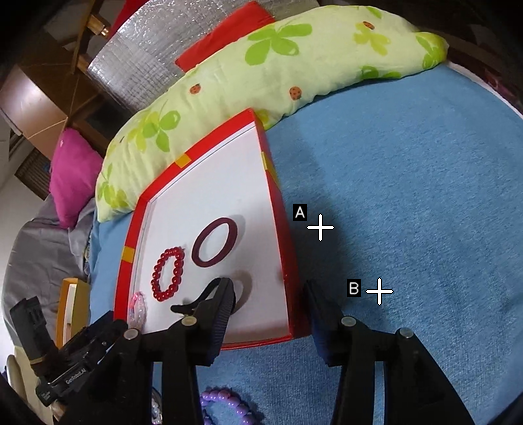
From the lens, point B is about 108 millimeters away.
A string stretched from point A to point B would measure 65 millimeters.
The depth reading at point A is 150 millimeters.
